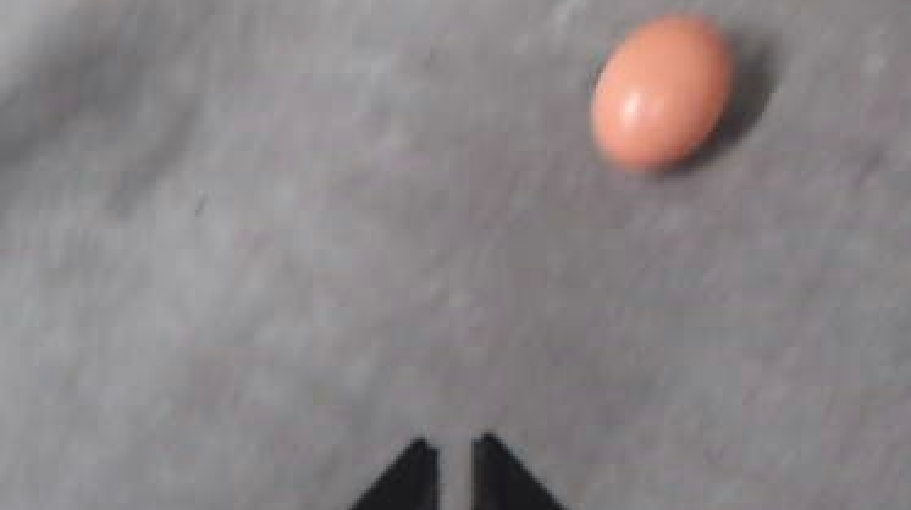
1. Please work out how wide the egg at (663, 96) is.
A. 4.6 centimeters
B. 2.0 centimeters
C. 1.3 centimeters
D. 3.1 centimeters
A
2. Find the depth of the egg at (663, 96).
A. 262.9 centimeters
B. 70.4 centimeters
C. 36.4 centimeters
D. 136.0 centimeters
C
